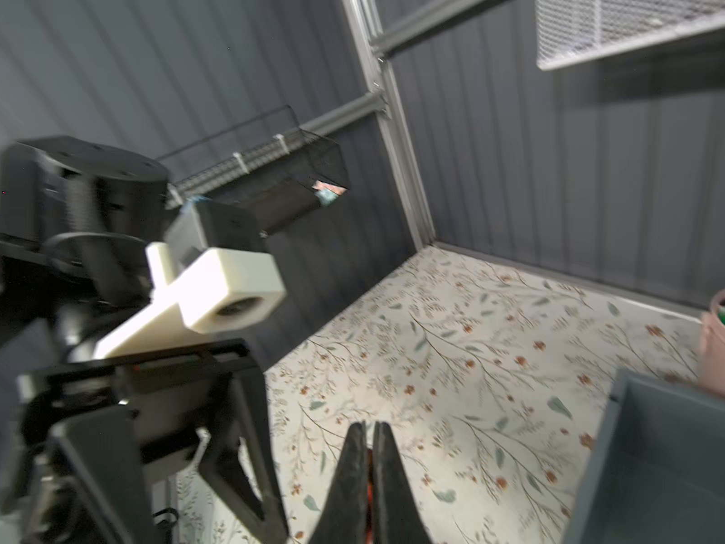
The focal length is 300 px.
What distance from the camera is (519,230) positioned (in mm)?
607

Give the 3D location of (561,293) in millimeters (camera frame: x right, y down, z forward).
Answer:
(356, 35, 531)

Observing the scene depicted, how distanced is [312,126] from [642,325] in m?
0.656

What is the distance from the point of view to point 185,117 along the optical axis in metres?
0.541

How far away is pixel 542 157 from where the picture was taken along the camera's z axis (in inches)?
19.52

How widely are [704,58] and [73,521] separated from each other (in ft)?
1.968

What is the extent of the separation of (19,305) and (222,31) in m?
0.553

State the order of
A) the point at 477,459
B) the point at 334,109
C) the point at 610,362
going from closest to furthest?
the point at 477,459 < the point at 610,362 < the point at 334,109

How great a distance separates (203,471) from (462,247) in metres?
0.710

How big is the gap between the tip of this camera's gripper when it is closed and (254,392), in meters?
0.102

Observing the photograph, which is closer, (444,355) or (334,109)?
(444,355)

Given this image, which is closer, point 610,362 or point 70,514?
point 70,514

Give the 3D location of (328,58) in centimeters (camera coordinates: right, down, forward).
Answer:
(-6.9, -41.6, 63.4)

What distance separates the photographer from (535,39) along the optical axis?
420 mm

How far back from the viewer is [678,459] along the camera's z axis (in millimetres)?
278

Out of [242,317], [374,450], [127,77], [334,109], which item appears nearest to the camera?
[374,450]

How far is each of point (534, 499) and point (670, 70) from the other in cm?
47.3

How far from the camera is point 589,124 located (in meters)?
0.419

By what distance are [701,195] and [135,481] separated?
593 millimetres

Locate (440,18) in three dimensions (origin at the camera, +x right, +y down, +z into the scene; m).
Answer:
(0.132, -0.399, 0.504)

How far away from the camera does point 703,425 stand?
0.255m

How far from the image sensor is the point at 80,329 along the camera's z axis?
0.169 m

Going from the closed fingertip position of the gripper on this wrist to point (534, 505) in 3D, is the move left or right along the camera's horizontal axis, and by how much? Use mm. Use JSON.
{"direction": "right", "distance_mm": 180}

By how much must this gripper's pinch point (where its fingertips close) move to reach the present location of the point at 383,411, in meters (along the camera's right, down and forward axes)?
(0.029, 0.156, 0.387)

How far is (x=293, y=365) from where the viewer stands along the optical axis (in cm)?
65.4

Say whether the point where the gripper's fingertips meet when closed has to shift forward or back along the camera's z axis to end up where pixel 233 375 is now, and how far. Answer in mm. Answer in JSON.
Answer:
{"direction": "forward", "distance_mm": 70}

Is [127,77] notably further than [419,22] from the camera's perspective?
No
